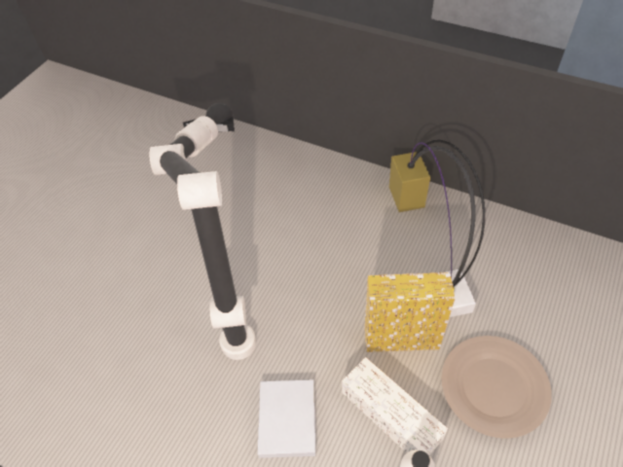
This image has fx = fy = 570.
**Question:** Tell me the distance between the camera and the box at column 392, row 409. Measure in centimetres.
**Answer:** Around 109.1 centimeters.

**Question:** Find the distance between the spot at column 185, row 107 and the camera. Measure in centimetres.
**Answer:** It's roughly 173.9 centimeters from the lens.

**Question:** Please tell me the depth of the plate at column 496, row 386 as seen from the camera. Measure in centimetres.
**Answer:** 117.2 centimeters from the camera.

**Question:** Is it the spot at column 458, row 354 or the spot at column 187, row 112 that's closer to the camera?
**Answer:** The spot at column 458, row 354 is in front.

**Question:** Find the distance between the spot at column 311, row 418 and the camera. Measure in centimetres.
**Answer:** 112.7 centimeters from the camera.

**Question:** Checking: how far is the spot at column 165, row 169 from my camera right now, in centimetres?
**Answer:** The depth is 111.3 centimeters.

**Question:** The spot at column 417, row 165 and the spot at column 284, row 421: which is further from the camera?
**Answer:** Probably the spot at column 417, row 165.

